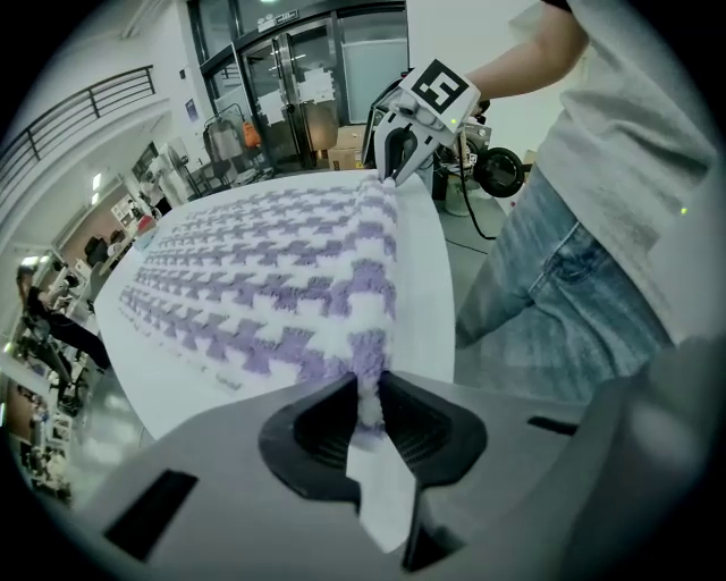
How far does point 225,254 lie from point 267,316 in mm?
140

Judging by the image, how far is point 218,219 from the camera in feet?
0.882

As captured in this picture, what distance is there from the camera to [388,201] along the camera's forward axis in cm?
19.8

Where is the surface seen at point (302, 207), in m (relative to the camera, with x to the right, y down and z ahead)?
(-0.095, -0.131, 0.239)

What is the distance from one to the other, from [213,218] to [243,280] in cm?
26.3

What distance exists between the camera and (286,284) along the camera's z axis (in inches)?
5.96

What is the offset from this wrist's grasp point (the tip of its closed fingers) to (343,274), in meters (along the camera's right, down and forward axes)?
(-0.027, -0.070, 0.038)

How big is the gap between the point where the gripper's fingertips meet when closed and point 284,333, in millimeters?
75

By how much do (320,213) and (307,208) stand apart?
0.107ft

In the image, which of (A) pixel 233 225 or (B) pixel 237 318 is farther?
(A) pixel 233 225

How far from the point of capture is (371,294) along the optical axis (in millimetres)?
133

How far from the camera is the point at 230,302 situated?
0.145 meters

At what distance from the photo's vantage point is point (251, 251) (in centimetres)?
18.8

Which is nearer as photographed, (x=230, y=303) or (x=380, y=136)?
(x=230, y=303)

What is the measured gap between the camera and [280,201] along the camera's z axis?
262mm

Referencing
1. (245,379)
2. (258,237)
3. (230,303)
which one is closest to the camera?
(245,379)

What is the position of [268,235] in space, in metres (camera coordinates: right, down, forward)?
(-0.126, -0.076, 0.204)

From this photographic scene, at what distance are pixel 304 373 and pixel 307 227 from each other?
0.168 m

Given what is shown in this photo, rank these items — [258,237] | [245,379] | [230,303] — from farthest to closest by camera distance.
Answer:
[258,237] > [230,303] > [245,379]

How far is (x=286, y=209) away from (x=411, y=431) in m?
0.300

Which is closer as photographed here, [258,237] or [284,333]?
[284,333]

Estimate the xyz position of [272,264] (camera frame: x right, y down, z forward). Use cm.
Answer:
(-9.6, -3.0, 16.8)

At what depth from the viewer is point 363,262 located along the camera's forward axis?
0.145m

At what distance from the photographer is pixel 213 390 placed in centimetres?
10.0

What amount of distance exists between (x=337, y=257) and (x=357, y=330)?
0.259ft
